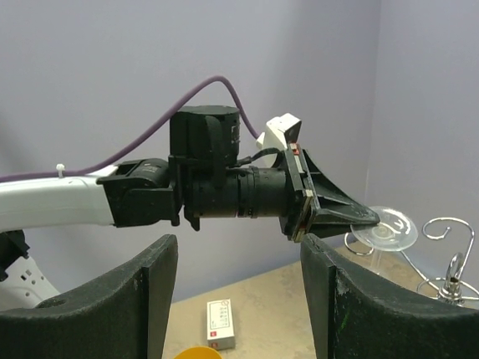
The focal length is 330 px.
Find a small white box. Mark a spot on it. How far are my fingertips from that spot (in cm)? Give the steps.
Where the fingertips would meet: at (238, 240), depth ≈ 15.0 cm
Small white box: at (220, 334), depth ≈ 67.5 cm
Ahead = object depth - fingertip depth = 67.5 - 15.0 = 52.5 cm
Right of the fingertips ≈ -4.2 cm
Down from the fingertips ≈ 25.0 cm
Straight-line distance = √(ahead² + right² + down²) = √(52.5² + (-4.2)² + 25.0²) = 58.3 cm
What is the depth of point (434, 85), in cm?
71.4
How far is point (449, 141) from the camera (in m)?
0.713
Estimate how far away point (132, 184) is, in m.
0.341
